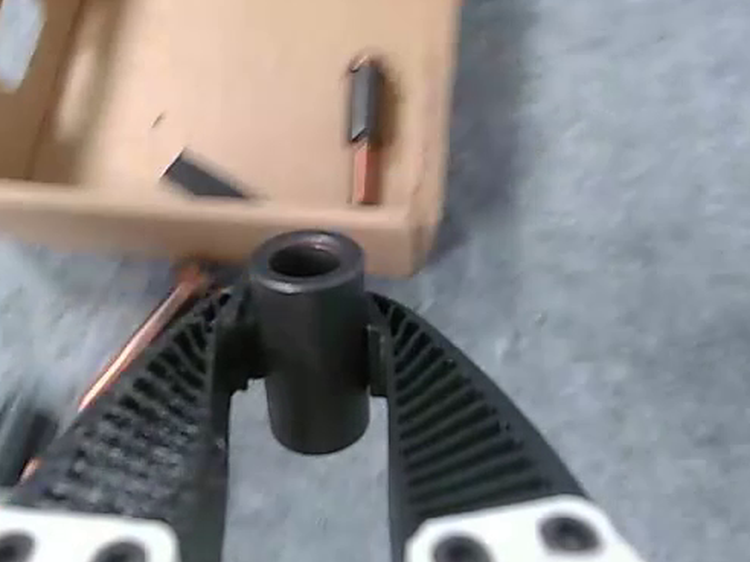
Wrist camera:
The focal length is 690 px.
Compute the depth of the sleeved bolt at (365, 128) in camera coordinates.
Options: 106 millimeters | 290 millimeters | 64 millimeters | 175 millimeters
290 millimeters
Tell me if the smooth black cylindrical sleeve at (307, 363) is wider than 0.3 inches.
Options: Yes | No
Yes
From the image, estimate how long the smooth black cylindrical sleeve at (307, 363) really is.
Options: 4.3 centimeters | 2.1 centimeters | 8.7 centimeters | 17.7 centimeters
4.3 centimeters
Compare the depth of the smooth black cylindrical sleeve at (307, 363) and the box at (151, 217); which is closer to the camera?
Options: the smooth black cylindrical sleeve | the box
the smooth black cylindrical sleeve
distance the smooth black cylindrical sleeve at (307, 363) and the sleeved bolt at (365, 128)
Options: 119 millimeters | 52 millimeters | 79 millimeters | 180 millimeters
180 millimeters
